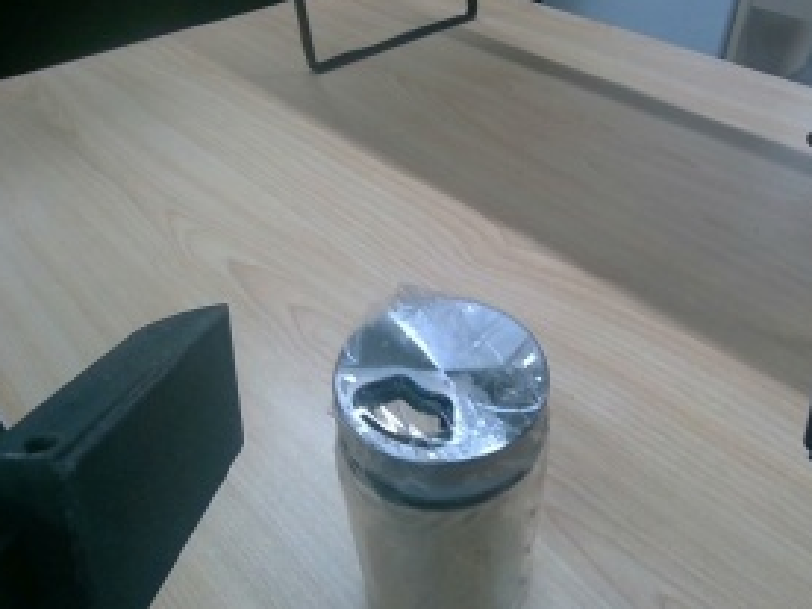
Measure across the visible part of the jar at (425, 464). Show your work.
Real size: about 5.9 cm
Edge pixels: (336, 464), (542, 464)
Size in the image = 542 - 336 = 206 px
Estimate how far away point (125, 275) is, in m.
0.361
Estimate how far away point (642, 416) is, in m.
0.306
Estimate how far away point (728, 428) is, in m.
0.302
